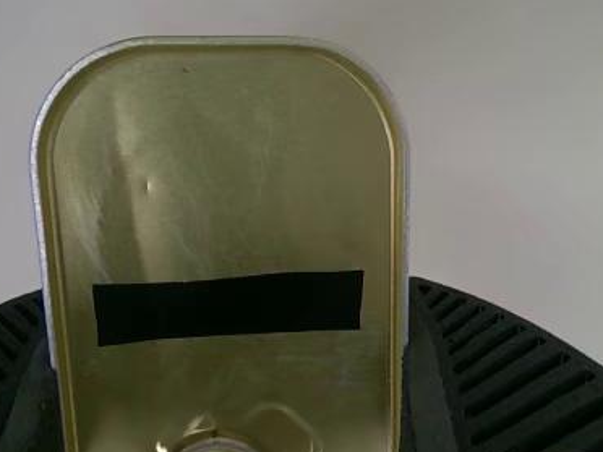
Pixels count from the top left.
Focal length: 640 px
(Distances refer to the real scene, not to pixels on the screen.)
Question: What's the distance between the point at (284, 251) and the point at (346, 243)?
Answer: 1.0 centimeters

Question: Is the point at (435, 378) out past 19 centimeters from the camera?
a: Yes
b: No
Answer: b

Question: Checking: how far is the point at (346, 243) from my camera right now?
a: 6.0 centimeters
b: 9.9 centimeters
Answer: b

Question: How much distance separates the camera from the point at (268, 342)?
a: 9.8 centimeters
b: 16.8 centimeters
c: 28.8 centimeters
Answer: a

